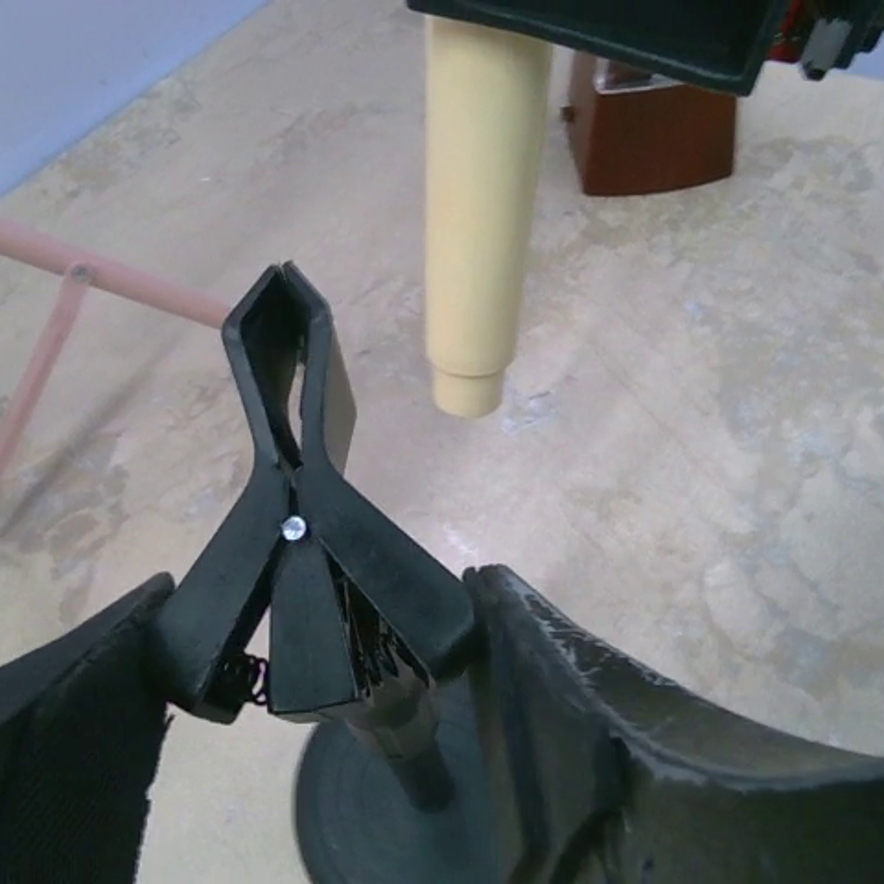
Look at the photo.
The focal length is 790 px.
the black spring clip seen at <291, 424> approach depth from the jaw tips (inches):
0.6
